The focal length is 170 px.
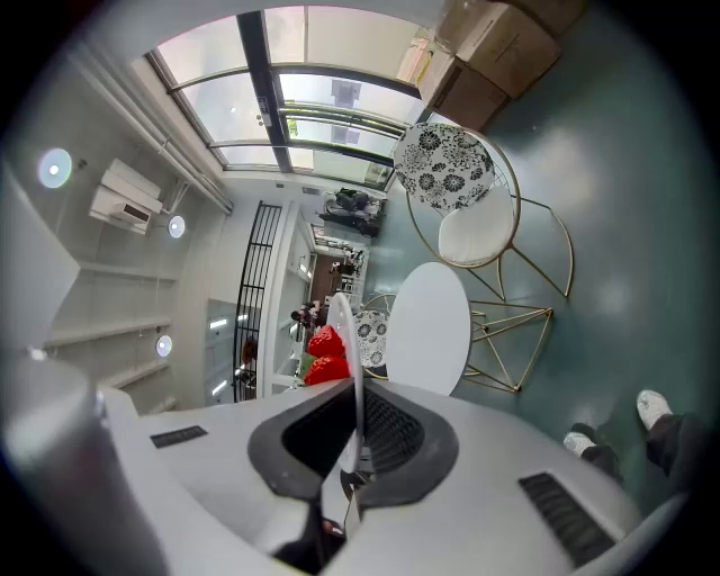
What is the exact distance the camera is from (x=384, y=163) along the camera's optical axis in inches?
113.82

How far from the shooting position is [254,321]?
4.06m

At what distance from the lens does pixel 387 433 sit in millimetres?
75

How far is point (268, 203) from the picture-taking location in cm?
422.7

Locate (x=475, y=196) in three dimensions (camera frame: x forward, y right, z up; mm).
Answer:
(544, 454, 380)

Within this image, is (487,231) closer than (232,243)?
Yes

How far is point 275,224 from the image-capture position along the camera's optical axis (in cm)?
432.6

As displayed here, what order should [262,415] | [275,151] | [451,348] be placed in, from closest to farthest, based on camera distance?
[262,415] → [451,348] → [275,151]

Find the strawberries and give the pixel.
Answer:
(326, 349)

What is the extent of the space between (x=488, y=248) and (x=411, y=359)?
0.48m

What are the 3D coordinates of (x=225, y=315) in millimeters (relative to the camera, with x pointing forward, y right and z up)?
(3991, -3737, -641)

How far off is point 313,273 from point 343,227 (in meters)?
2.40

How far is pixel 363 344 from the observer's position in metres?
1.14

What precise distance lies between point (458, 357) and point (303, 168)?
447.5cm

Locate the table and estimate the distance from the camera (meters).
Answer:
[433, 325], 0.470 meters

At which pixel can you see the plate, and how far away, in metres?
[359,394], 0.098 metres

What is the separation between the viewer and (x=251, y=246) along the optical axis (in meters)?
4.17

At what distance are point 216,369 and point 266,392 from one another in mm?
1666

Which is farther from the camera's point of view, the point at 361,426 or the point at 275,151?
the point at 275,151

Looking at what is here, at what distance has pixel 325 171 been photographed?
3.35 metres
